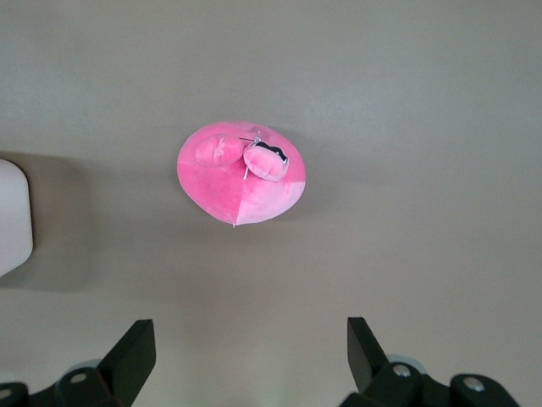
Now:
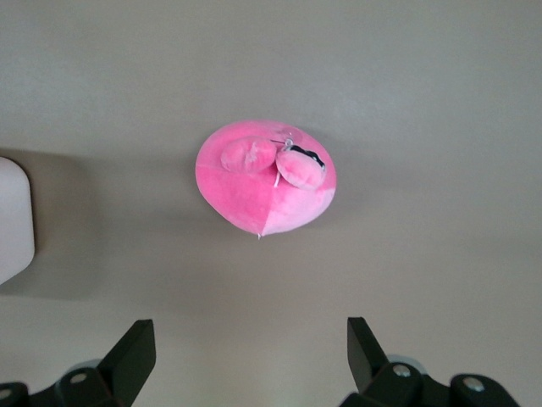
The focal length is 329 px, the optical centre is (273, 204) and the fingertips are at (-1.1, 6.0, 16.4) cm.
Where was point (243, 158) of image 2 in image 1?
[213, 153]
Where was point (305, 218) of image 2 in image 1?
[276, 208]
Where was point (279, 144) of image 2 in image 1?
[248, 141]
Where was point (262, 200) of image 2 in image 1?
[234, 191]
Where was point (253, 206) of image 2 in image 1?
[226, 197]
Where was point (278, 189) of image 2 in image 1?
[247, 181]
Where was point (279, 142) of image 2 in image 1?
[249, 140]
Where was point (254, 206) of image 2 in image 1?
[227, 197]
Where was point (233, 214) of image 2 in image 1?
[209, 205]
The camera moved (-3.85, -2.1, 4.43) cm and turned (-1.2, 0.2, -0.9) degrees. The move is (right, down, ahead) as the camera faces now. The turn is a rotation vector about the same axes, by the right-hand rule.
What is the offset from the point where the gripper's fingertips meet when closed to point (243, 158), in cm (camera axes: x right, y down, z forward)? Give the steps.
Same point in image 1: (213, 153)
Lens distortion: small
Without the rotation = (213, 153) rotated by (1.2, -0.2, 0.9) degrees = (212, 145)
Shift in x = 212 − 243 = -31 px
Pixels from centre = 212 − 273 = -61 px
Depth = (focal length × move right − pixels from centre × move ahead) / shift = (329 × (-3.85) − (-61) × 4.43) / (-31) = (-1266.65 − (-270.23)) / (-31) = -996.42 / (-31) = 32.1 cm
Right of the camera = (x − centre x) × depth / focal length = (243 − 273) × 32.1 / 329 = -2.9 cm
Down from the camera = (y − centre y) × depth / focal length = (158 − 204) × 32.1 / 329 = -4.5 cm
From the fingertips = (right, down, depth) − fingertips = (-2.9, -4.5, 32.1) − (-1.1, 6.0, 16.4) = (-1.8, -10.5, 15.7) cm
Would closing now pinch that exact spot? no
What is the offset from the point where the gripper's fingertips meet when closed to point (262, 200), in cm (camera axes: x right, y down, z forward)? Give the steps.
Same point in image 1: (234, 191)
Lens distortion: small
Without the rotation = (234, 191) rotated by (1.2, -0.2, 0.9) degrees = (233, 183)
Shift in x = 233 − 262 = -29 px
Pixels from centre = 233 − 273 = -40 px
Depth = (focal length × move right − pixels from centre × move ahead) / shift = (329 × (-3.85) − (-40) × 4.43) / (-29) = (-1266.65 − (-177.2)) / (-29) = -1089.45 / (-29) = 37.6 cm
Right of the camera = (x − centre x) × depth / focal length = (262 − 273) × 37.6 / 329 = -1.3 cm
Down from the camera = (y − centre y) × depth / focal length = (200 − 204) × 37.6 / 329 = -0.5 cm
From the fingertips = (right, down, depth) − fingertips = (-1.3, -0.5, 37.6) − (-1.1, 6.0, 16.4) = (-0.2, -6.5, 21.2) cm
Would closing now pinch that exact spot? no
